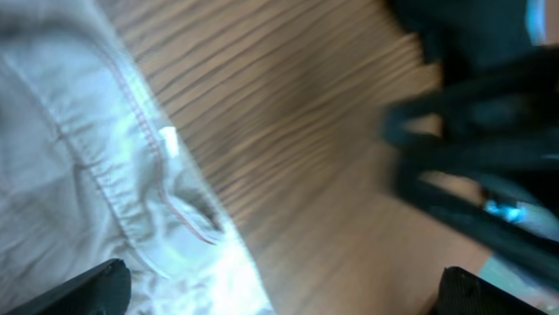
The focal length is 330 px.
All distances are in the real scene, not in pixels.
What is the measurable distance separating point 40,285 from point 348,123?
25.1 cm

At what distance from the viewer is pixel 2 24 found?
0.156 metres

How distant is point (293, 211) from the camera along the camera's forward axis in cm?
27.7

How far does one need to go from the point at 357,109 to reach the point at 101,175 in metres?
0.217

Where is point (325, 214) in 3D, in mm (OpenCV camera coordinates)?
(43, 53, 299)

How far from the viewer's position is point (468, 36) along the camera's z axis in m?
0.317

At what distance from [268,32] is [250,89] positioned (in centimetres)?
4.4

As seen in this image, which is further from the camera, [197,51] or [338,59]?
[338,59]

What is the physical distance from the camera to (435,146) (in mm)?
94

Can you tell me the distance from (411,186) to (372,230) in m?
0.262

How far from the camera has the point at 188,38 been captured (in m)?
0.206

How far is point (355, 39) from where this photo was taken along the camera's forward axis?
288 millimetres

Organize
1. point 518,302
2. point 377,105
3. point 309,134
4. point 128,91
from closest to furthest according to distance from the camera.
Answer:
point 518,302 → point 128,91 → point 309,134 → point 377,105

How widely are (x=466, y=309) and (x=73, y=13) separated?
0.695 feet

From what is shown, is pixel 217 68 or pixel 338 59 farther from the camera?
pixel 338 59

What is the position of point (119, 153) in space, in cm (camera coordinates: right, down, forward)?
(-9.3, -0.2, 19.0)

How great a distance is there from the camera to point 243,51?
22.8cm

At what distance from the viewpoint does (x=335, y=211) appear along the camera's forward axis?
1.005ft

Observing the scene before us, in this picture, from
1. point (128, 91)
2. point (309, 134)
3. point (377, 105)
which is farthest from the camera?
point (377, 105)

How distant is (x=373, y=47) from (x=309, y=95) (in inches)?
3.47

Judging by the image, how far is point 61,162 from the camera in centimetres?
17.7

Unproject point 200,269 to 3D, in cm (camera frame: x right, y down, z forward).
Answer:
(-5.7, 8.1, 23.4)

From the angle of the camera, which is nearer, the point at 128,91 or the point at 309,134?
the point at 128,91
